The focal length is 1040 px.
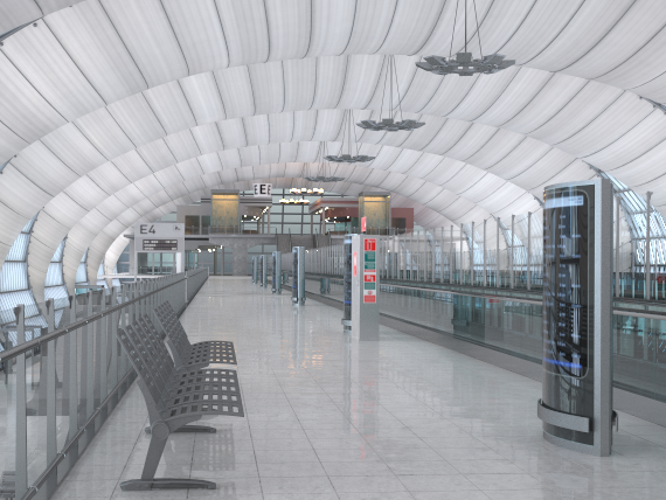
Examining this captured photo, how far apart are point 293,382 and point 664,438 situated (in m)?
4.59

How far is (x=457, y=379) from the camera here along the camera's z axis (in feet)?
38.6

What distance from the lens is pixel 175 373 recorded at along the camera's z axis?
319 inches

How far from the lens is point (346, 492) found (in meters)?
5.85

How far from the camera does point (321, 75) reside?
6348cm

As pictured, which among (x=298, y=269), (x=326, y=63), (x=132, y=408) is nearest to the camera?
(x=132, y=408)

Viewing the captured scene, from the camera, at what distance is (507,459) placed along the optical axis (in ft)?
22.6

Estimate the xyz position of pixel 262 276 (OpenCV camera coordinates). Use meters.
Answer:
(-3.99, 1.49, 58.50)

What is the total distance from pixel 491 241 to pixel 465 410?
35.9ft

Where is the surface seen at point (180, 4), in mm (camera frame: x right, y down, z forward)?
(-6367, -10265, 43284)

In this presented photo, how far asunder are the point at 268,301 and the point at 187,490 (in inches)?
1193

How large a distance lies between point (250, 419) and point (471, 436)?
1.88 m

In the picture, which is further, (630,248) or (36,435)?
(630,248)

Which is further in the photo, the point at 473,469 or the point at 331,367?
the point at 331,367

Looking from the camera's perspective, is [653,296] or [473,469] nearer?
[473,469]

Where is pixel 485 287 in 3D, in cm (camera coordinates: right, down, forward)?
(281, 70, 1911)

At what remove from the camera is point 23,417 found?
530cm

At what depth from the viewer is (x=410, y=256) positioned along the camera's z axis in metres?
28.0

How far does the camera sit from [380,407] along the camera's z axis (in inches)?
370

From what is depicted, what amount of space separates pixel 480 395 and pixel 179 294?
18.0 metres

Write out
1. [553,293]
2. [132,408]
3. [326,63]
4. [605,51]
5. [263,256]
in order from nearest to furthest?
[553,293] → [132,408] → [605,51] → [263,256] → [326,63]

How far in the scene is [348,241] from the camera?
769 inches

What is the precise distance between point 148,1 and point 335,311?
1965 centimetres
